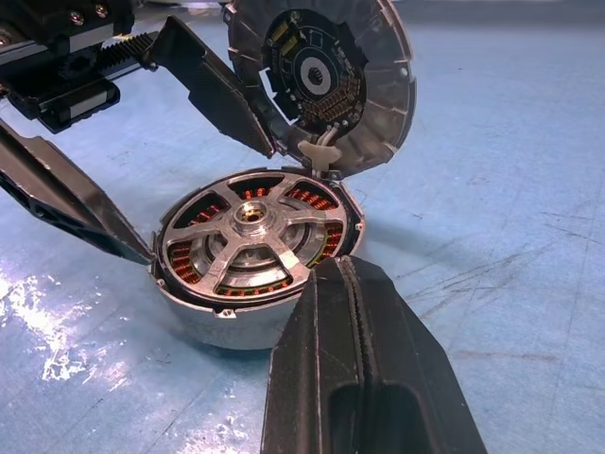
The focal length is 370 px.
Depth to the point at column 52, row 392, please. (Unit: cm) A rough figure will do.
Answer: Roughly 16 centimetres
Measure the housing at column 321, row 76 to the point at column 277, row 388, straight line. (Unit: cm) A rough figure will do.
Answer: Roughly 13 centimetres
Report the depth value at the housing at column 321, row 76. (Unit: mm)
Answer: Roughly 157 millimetres
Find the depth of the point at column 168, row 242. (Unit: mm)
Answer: Roughly 166 millimetres
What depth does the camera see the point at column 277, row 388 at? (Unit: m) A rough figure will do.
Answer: Roughly 0.06 metres
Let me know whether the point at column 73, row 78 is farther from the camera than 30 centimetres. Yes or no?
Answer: No
